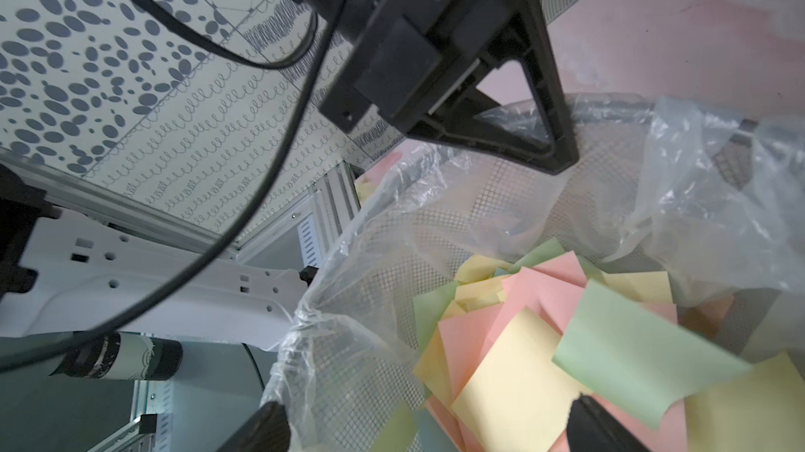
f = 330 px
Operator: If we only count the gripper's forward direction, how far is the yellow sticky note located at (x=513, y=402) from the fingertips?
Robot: Looks like 7.7cm.
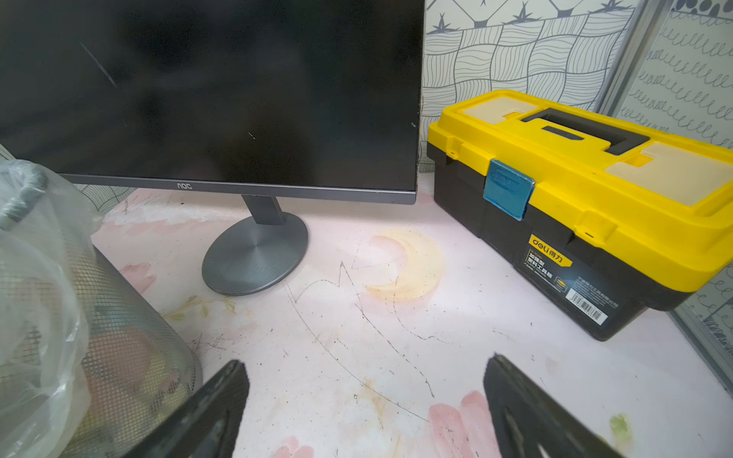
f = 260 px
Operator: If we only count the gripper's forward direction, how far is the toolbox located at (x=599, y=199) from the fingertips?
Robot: Looks like 17.5cm.
